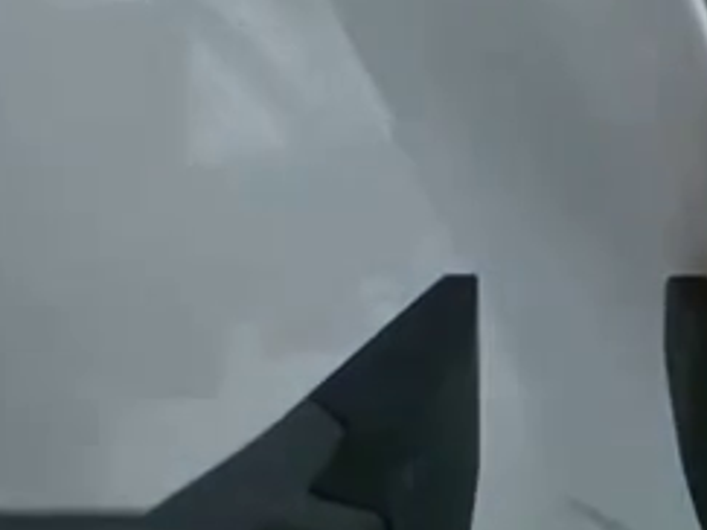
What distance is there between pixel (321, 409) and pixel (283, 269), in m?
0.118 metres
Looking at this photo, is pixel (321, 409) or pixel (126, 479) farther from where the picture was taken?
pixel (126, 479)
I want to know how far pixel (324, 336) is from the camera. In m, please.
0.193 metres
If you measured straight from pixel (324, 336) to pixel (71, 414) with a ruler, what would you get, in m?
0.049 metres
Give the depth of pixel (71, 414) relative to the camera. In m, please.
0.186 metres
